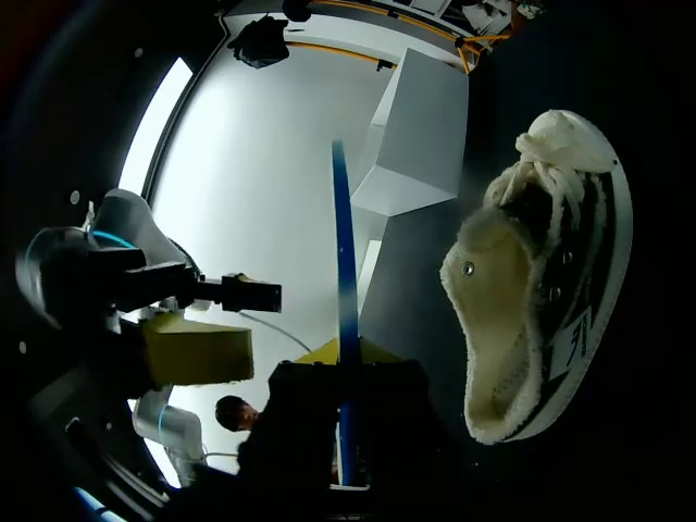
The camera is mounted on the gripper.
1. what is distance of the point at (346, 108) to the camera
Depth: 144.0 cm.
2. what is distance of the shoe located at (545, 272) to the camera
Depth: 6.6 cm.
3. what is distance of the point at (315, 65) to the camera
Depth: 136.1 cm.
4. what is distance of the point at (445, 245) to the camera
Depth: 33.1 cm.
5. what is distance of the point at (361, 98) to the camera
Depth: 143.2 cm.
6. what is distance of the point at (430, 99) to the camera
Depth: 30.3 cm.
